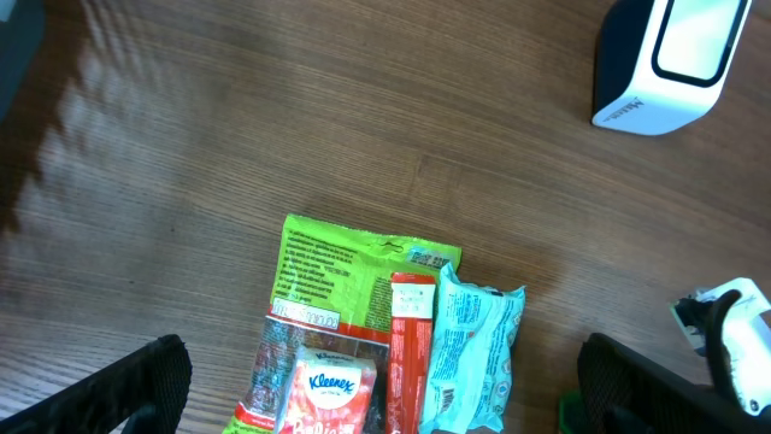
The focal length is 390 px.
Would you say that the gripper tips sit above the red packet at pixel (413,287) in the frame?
No
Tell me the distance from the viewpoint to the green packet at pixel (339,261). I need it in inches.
11.3 in
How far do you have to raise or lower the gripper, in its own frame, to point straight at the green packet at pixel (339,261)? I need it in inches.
3.2 in down
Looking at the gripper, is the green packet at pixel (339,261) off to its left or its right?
Left
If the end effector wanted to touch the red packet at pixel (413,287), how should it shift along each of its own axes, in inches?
0.8 in right; 4.0 in down; 6.5 in forward
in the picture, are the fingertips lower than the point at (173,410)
No
